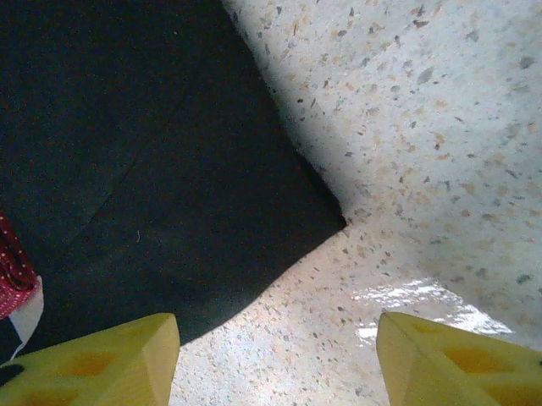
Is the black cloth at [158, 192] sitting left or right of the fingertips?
Left
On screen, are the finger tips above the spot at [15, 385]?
Yes
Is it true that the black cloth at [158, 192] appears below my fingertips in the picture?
No
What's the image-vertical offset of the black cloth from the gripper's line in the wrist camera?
0.4 centimetres up
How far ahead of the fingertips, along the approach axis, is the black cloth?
8.6 centimetres
